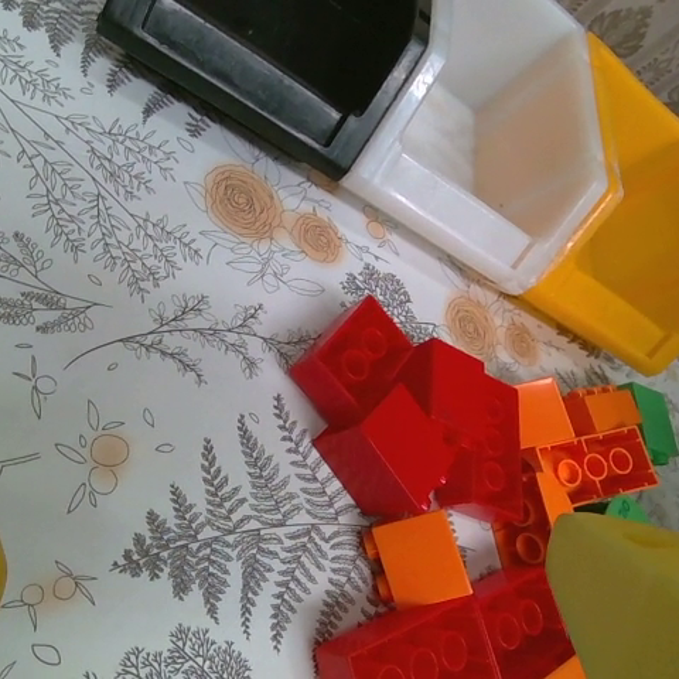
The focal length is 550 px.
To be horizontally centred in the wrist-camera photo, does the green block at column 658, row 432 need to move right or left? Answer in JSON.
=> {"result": "left"}
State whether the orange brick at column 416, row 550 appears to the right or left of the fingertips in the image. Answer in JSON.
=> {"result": "right"}
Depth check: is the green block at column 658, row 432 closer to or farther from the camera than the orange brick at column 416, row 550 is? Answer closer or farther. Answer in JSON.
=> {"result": "farther"}
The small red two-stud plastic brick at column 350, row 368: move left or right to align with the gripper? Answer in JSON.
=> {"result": "left"}
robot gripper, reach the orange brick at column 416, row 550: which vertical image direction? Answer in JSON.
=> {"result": "down"}
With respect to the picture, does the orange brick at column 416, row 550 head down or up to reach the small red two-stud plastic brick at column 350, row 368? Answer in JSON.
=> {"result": "up"}
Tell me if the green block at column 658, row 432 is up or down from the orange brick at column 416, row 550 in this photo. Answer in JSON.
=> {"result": "up"}
